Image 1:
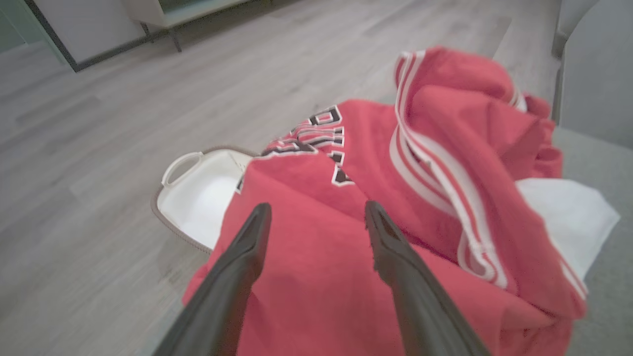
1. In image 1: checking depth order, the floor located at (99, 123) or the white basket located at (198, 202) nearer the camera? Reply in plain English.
The white basket is nearer.
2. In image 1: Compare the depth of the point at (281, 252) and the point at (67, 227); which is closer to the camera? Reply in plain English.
The point at (281, 252) is closest.
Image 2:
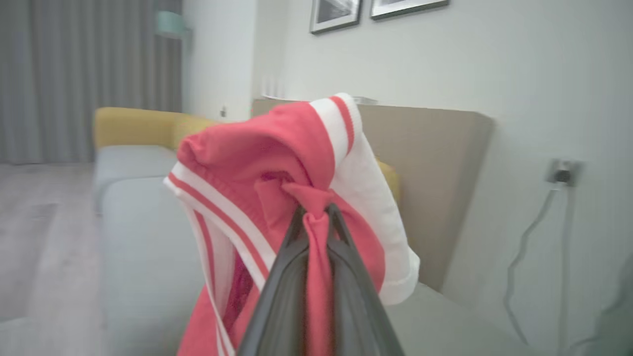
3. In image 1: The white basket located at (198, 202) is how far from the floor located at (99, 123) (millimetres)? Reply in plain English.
Just about 796 millimetres.
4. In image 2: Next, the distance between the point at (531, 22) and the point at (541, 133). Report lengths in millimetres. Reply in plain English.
Around 362 millimetres, point to point.
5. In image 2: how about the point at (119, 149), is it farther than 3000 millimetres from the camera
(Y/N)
N.
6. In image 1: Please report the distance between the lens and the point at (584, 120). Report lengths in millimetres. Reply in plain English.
Maybe 575 millimetres.
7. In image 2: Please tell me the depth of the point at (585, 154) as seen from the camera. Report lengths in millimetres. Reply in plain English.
The depth is 683 millimetres.
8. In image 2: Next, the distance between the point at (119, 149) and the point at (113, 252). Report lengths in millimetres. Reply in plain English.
Estimated: 1728 millimetres.
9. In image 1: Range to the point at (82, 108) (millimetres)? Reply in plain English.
Approximately 1043 millimetres.
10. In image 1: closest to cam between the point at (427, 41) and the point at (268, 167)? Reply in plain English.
The point at (268, 167) is nearer the lens.
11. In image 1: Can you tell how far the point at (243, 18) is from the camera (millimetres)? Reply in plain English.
1742 millimetres, roughly.
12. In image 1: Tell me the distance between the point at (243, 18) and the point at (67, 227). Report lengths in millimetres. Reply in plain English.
roughly 1757 millimetres
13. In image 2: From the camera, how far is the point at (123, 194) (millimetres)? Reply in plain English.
Its depth is about 1114 millimetres.
